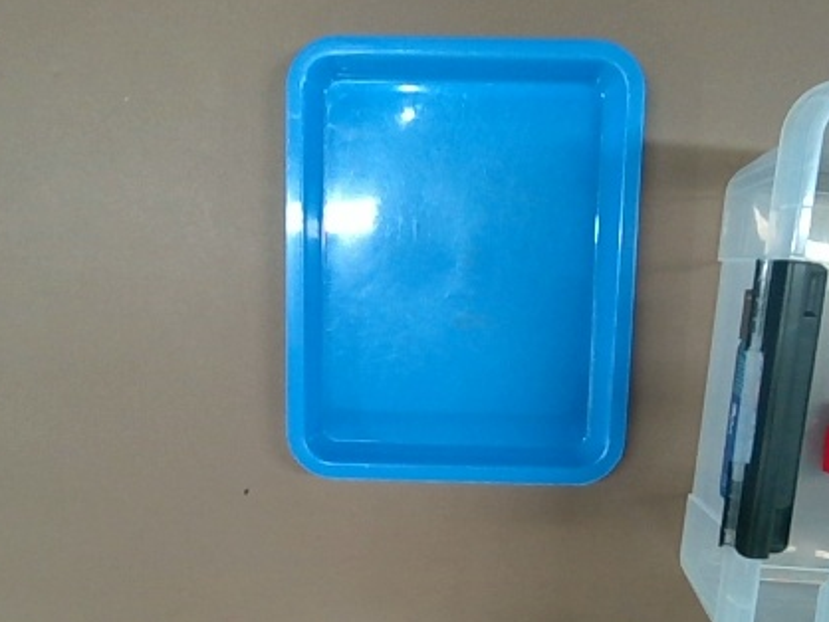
For someone behind the camera facing the same way, is the latch on their left-hand side?
A: yes B: no
B
Would the latch mostly fit inside a crop of the image's right half?
A: no B: yes
B
